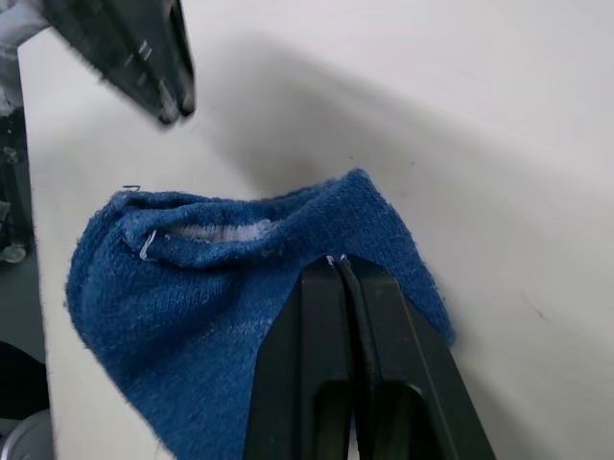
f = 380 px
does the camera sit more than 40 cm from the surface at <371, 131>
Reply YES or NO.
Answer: NO
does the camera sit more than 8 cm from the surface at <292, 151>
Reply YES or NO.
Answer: YES
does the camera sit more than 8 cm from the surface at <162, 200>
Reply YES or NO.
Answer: YES
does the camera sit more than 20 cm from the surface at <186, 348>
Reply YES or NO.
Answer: NO
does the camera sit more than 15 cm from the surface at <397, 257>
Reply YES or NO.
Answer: NO
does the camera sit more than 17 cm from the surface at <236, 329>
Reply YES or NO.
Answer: NO
